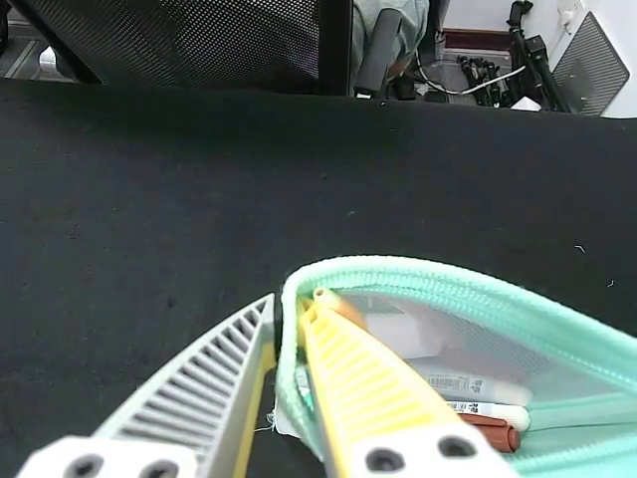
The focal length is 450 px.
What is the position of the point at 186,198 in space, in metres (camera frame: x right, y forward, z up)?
(-0.084, 0.312, 0.024)

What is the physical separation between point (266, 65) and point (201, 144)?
0.128m

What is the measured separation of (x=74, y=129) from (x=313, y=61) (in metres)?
0.207

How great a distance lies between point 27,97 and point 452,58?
1008 millimetres

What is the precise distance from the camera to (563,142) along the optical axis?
33.6cm

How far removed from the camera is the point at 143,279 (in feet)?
0.953

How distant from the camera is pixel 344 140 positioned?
0.333 meters

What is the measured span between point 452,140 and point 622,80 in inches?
25.61

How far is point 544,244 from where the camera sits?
0.305 metres

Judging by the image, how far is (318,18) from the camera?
0.386 meters

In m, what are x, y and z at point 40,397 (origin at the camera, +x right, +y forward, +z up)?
(-0.155, 0.263, -0.095)

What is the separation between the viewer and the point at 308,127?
33.6 centimetres

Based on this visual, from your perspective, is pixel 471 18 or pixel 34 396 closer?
pixel 34 396

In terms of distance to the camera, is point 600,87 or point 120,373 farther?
point 600,87

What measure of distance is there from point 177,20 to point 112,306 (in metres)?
0.249

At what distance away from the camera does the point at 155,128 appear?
0.333m

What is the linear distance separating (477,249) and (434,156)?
2.93 inches

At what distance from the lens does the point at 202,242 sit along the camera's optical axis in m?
0.301

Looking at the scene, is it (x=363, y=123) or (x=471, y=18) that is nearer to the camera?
(x=363, y=123)

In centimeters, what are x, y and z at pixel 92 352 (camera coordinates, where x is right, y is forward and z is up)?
(-13.0, 27.3, -7.1)

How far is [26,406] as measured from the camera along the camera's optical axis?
261 mm
